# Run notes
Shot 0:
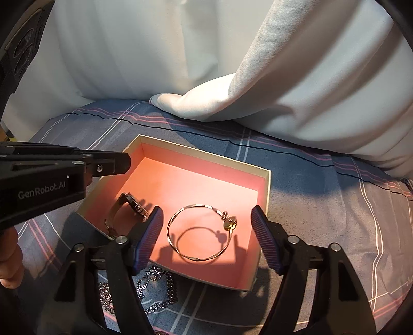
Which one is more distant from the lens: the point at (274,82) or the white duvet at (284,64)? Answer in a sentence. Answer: Between the point at (274,82) and the white duvet at (284,64), the one lying at greater depth is the point at (274,82).
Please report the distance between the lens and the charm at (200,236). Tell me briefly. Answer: The charm at (200,236) is at a depth of 18.2 centimeters.
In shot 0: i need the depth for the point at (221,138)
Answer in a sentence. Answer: Seen from the camera, the point at (221,138) lies at a depth of 30.6 centimeters.
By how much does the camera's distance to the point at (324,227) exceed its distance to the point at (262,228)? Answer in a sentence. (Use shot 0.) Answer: Along the optical axis, the point at (324,227) lies beyond the point at (262,228) by 8.7 centimeters.
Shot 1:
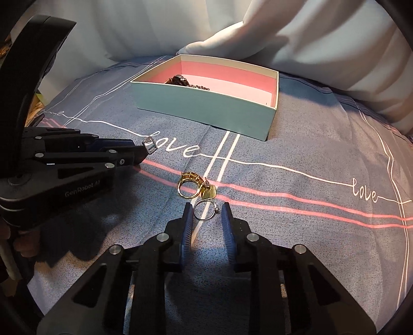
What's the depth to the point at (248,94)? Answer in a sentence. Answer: The camera is separated from the point at (248,94) by 25.3 centimeters.
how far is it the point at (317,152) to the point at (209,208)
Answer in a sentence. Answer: The distance from the point at (317,152) to the point at (209,208) is 15.1 centimeters.
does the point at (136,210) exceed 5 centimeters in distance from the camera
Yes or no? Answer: Yes
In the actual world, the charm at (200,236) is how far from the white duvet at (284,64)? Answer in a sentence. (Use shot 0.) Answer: Between the charm at (200,236) and the white duvet at (284,64), the distance is 22.6 centimeters.
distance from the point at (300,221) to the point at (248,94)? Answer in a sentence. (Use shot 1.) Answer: The vector from the point at (300,221) to the point at (248,94) has a length of 22.5 centimeters.
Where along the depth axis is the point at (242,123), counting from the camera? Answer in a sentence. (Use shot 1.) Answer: The range from the camera to the point at (242,123) is 17.7 centimeters.
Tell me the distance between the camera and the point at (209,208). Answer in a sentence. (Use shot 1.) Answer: The point at (209,208) appears at a camera distance of 12.8 centimeters.
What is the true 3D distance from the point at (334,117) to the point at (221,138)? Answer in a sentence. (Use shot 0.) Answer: Measured point to point, the point at (334,117) and the point at (221,138) are 21.2 centimeters apart.
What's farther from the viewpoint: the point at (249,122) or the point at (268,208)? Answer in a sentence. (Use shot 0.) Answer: Of the point at (249,122) and the point at (268,208), the one with the larger depth is the point at (249,122).
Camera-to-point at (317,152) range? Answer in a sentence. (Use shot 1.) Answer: The camera sees the point at (317,152) at a depth of 16.4 centimeters.
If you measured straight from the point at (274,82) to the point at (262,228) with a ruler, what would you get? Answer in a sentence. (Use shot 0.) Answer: Between the point at (274,82) and the point at (262,228), the distance is 17.0 centimeters.
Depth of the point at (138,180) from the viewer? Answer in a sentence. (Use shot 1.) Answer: From the look of it, the point at (138,180) is 14.2 centimeters from the camera.
